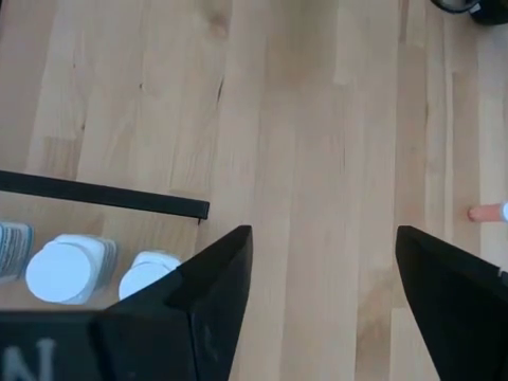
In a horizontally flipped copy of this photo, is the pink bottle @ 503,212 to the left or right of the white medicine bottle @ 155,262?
Left
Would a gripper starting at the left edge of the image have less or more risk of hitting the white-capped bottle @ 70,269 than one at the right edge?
More
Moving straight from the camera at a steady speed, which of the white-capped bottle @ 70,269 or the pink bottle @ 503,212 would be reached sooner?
The white-capped bottle
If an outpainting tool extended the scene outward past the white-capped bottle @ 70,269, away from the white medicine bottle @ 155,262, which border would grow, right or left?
Left
